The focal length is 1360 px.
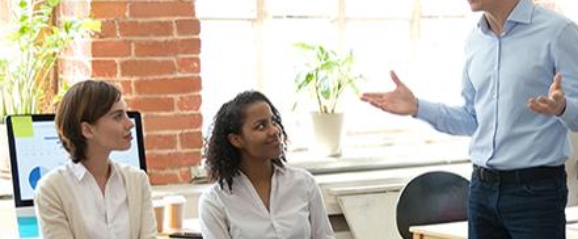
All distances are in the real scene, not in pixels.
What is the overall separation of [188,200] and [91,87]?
4.41ft

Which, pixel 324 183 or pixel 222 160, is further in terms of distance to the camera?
pixel 324 183

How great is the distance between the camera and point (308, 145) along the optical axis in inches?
237

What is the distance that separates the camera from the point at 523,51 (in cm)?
384

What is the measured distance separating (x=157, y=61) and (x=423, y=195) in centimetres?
115

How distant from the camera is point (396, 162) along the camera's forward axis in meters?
6.07

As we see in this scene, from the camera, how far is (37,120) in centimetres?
440

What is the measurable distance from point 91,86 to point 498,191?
122cm

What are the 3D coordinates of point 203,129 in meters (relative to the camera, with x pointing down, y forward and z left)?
(0.04, 5.71, 0.36)

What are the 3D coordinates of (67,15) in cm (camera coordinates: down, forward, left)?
(-40, 527, 86)

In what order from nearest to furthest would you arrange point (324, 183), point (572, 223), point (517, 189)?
1. point (517, 189)
2. point (572, 223)
3. point (324, 183)

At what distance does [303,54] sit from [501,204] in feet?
7.51

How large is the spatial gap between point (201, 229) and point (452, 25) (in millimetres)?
2639

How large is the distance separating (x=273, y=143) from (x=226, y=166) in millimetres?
163

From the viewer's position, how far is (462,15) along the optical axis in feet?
21.4

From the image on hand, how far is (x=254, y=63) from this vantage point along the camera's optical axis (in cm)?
593

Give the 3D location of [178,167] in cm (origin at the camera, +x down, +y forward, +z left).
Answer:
(19, 539, 44)

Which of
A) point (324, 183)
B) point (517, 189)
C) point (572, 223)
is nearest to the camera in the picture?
point (517, 189)

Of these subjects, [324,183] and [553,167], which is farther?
[324,183]

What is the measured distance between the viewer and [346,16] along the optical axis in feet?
20.3

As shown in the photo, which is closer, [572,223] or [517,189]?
[517,189]

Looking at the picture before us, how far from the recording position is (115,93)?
3.97 m

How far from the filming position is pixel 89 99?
3928mm
